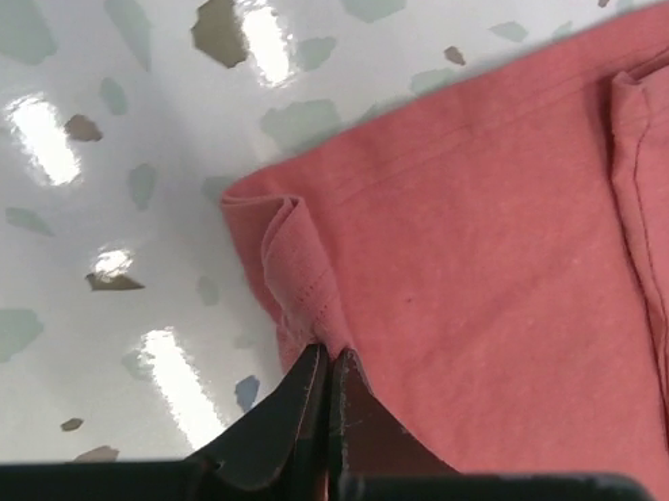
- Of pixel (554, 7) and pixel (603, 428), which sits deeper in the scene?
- Pixel (603, 428).
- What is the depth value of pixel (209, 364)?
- Approximately 7.9 inches.
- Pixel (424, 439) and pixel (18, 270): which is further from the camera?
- Pixel (424, 439).
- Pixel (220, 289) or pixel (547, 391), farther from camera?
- Pixel (547, 391).
